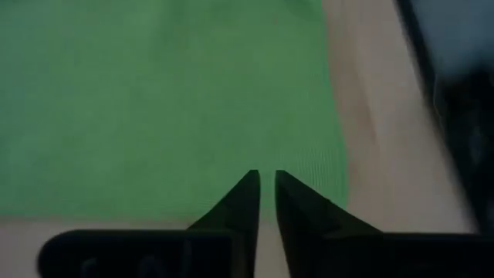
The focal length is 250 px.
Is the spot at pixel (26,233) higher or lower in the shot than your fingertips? In the shot, the spot at pixel (26,233) appears lower than the fingertips.
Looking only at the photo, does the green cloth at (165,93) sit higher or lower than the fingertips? The green cloth at (165,93) is higher in the photo.
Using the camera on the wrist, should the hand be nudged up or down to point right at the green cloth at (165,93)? In the picture, up.
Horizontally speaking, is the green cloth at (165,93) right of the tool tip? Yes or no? no
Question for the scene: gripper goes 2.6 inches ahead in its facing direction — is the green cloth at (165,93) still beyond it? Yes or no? yes
